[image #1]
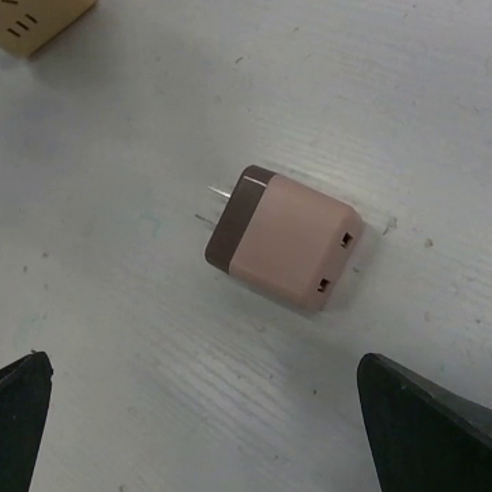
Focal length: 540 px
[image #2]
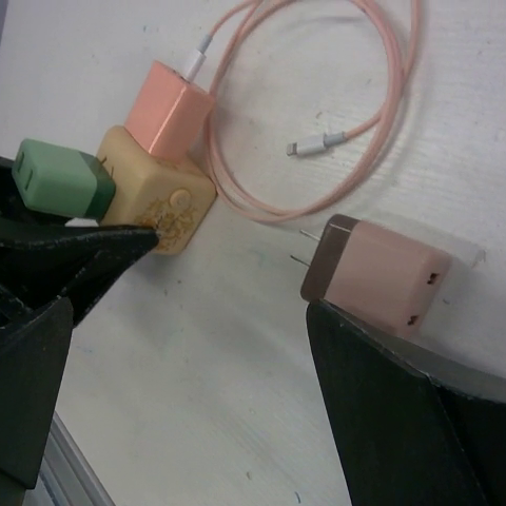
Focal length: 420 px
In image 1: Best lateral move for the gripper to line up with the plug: left.
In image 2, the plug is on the right.
